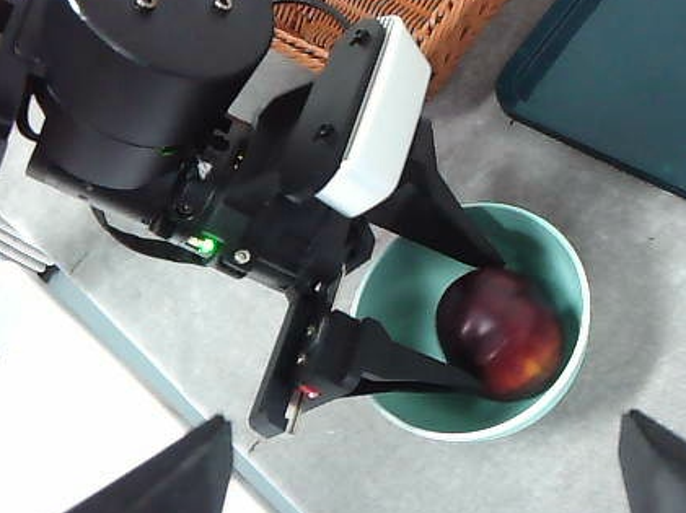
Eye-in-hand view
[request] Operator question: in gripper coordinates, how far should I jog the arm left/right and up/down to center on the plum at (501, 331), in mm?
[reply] Move the gripper 33 millimeters to the right and 75 millimeters down.
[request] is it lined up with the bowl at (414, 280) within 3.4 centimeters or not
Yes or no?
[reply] No.
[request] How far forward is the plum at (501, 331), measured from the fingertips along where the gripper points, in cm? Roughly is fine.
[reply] The plum at (501, 331) is 19 centimeters ahead.
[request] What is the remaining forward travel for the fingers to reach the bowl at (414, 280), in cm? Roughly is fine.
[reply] 26 centimeters or so.
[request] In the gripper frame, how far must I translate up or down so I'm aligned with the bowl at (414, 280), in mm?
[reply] The gripper should go 80 millimeters down.
